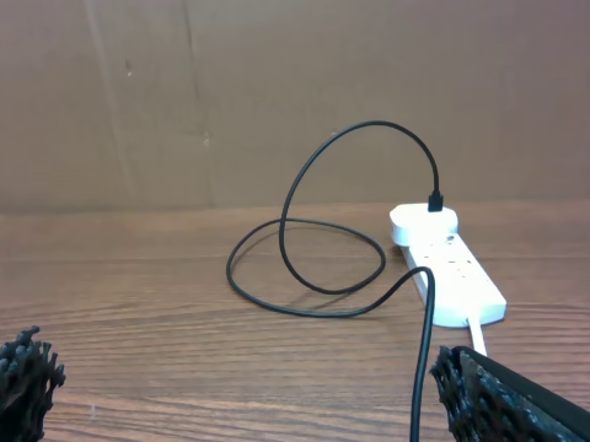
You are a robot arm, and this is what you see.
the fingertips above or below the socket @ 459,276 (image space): Below
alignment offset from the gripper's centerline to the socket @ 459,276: Right: 20.0 centimeters, then down: 14.1 centimeters
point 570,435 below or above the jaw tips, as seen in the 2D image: Below
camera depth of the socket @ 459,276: 38.7 centimeters
